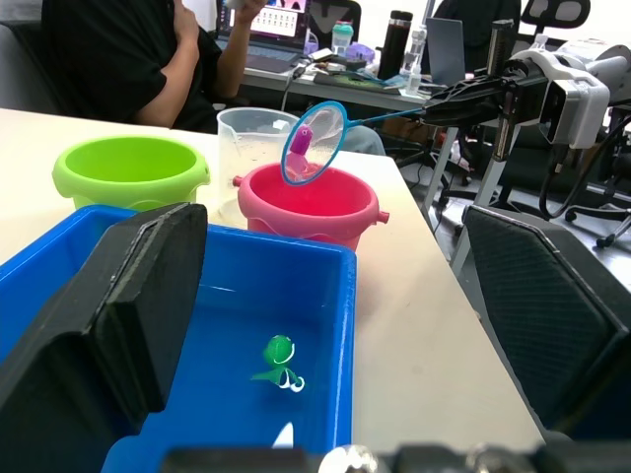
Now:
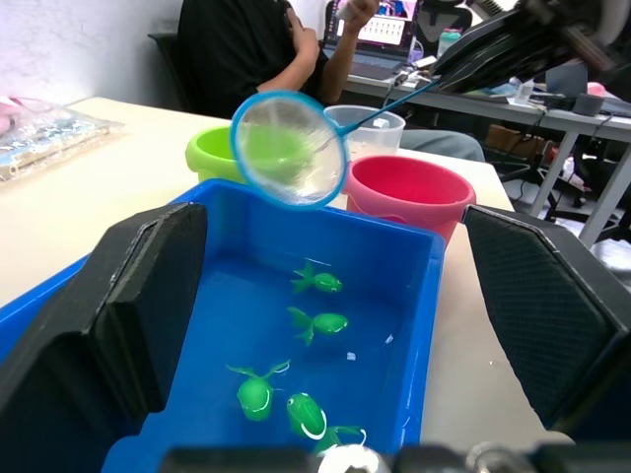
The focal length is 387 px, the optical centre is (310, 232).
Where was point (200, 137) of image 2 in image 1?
[70, 154]
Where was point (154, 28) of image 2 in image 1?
[7, 13]
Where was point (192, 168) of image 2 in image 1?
[63, 192]
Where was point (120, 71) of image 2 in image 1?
out of view
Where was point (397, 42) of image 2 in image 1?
[292, 34]
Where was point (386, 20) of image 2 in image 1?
[279, 11]
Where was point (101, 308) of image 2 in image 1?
on the gripper
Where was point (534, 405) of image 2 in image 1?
on the gripper
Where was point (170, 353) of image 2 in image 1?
on the gripper
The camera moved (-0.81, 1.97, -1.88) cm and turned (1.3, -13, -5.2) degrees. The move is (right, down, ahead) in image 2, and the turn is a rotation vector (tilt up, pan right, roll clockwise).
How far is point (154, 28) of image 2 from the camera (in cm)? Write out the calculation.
Match in image 1: (7, 13)
Lens distortion: small
With the camera's turn undone = (7, 13) rotated by (-1.3, 13, 5.2) degrees = (148, 32)
Parallax in x = 148 − 154 = -6 px, too small to triangulate
Estimated depth ≈ 90.7 cm
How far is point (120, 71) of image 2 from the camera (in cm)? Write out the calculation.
Match in image 1: out of view, so can't triangulate
Estimated depth ≈ 82.7 cm
